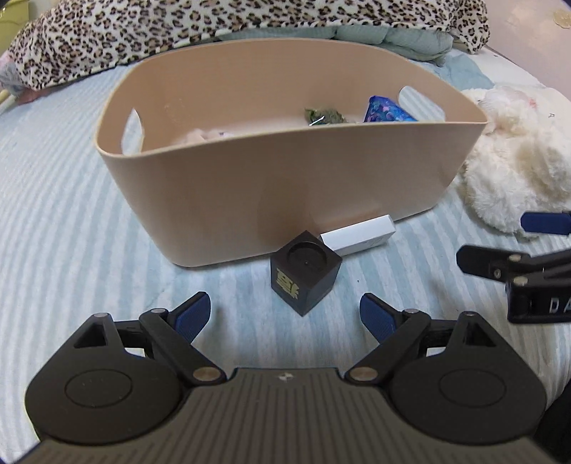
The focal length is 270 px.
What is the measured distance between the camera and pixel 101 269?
0.183 metres

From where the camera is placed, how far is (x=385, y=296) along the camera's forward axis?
186 millimetres

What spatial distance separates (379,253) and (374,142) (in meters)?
0.107

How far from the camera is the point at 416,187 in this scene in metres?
0.185

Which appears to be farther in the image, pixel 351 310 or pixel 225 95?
pixel 225 95

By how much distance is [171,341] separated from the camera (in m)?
0.074

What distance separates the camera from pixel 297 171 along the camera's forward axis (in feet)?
0.424

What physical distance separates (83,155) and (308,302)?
0.327m

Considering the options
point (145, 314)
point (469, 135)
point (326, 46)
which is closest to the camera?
point (145, 314)

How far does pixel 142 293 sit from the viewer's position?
0.177 meters

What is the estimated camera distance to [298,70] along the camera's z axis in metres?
0.267

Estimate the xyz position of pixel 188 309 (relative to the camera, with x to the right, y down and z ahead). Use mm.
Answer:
(-45, 36, 115)

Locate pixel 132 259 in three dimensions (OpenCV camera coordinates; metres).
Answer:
(-0.125, 0.022, 0.192)

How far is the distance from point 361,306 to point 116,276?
182 mm

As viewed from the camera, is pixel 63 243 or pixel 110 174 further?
pixel 110 174

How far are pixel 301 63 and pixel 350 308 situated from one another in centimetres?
26.1

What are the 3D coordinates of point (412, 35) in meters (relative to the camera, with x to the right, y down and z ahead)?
(0.340, -0.528, 0.507)

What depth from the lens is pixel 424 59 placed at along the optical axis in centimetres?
60.5

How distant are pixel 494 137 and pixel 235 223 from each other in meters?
0.310

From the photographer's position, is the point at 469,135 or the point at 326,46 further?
the point at 326,46

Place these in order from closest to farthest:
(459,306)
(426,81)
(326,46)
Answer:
(459,306)
(426,81)
(326,46)

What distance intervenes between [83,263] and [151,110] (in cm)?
15.8

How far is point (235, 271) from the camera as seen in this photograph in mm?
193
